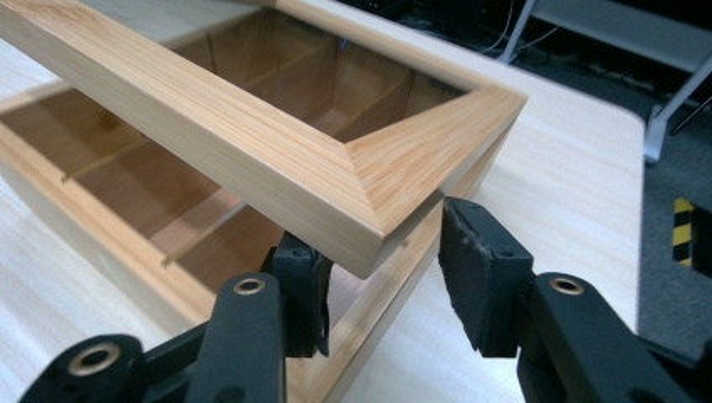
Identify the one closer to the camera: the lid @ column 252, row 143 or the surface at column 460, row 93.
The lid @ column 252, row 143
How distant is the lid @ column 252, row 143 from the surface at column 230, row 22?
23.5 cm
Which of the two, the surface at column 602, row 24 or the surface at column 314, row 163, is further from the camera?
The surface at column 602, row 24
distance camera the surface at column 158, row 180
20.9 cm
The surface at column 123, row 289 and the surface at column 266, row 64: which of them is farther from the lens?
The surface at column 266, row 64
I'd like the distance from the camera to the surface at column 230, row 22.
27.7 cm
